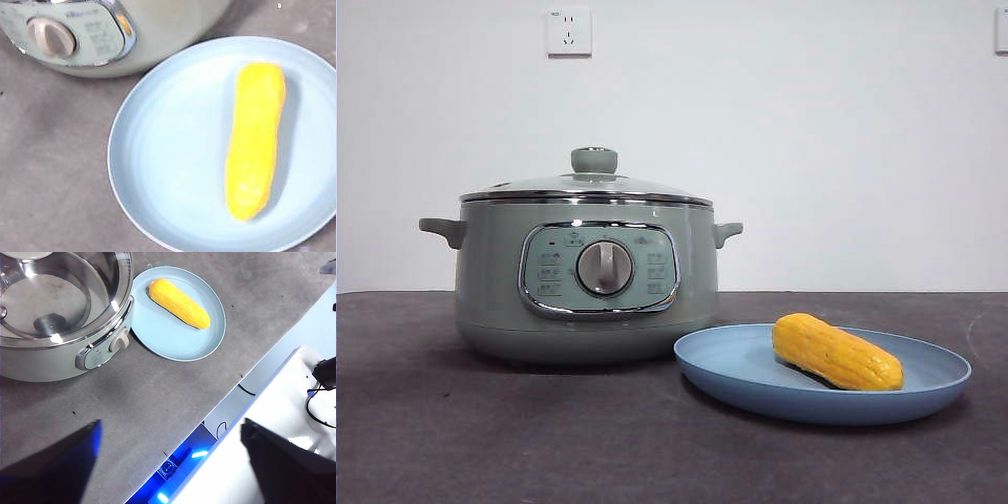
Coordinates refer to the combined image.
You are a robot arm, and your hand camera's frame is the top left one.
- the corn at pixel column 254, row 138 measured length: 12.6 centimetres
- line length the corn at pixel column 254, row 138 to the light-blue plate at pixel column 163, row 167: 8.4 centimetres
- the corn at pixel column 254, row 138 measured width: 3.6 centimetres
- camera range to the light-blue plate at pixel column 163, row 167: 37.7 centimetres
